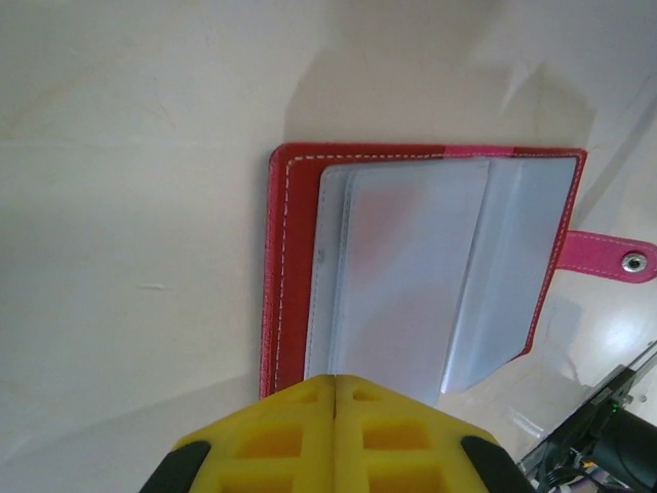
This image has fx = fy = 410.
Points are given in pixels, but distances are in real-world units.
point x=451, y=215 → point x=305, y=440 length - 83 millimetres
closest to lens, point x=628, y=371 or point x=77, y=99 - Point x=77, y=99
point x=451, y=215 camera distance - 124 millimetres
